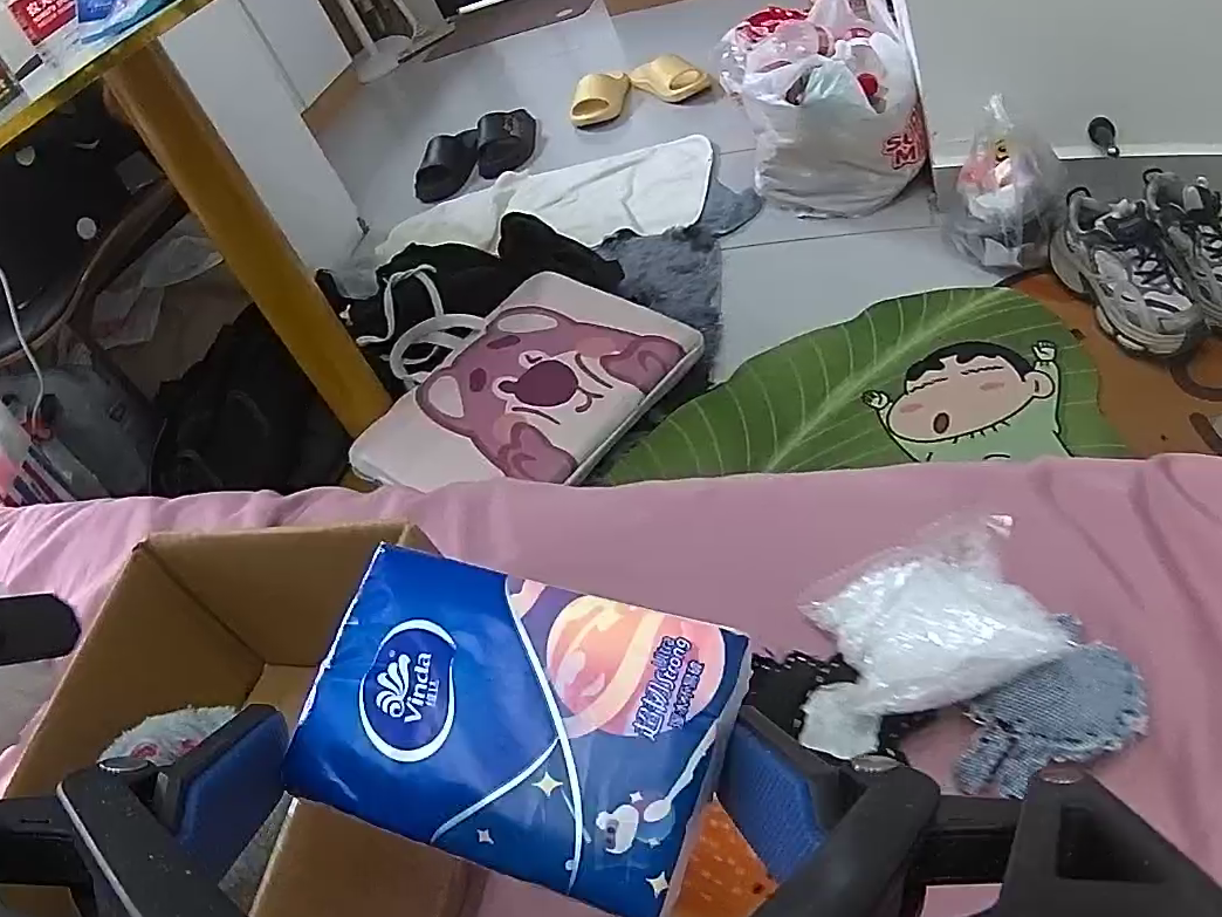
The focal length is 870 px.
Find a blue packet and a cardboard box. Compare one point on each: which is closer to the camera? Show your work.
Blue packet: pixel (523, 727), depth: about 12.2 cm
Cardboard box: pixel (231, 616), depth: about 37.1 cm
Depths: 12.2 < 37.1
Answer: blue packet
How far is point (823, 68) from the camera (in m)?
0.995
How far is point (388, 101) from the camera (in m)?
2.369
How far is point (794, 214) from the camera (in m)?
1.204
